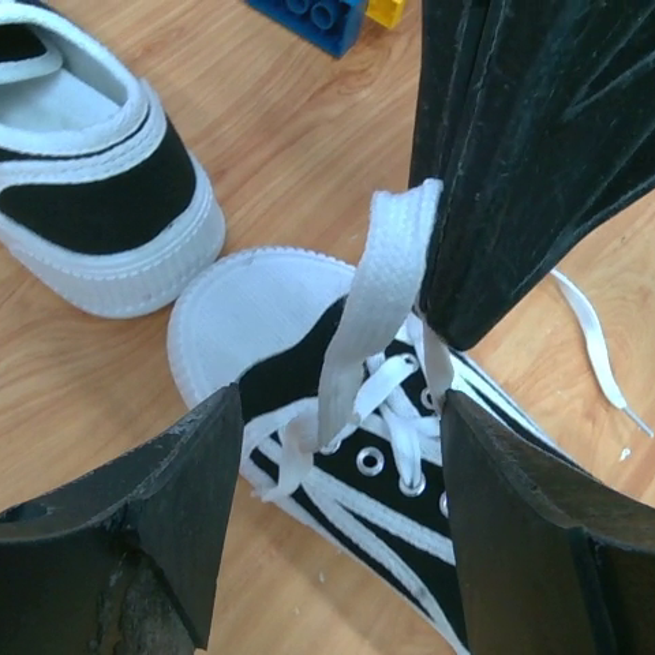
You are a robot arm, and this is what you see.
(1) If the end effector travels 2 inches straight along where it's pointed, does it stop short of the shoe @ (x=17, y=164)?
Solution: Yes
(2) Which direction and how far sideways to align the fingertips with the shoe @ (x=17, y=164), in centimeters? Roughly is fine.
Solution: Left by 10 centimeters
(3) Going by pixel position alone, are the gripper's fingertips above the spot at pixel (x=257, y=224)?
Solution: No
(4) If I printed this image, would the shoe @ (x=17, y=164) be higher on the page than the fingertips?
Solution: Yes
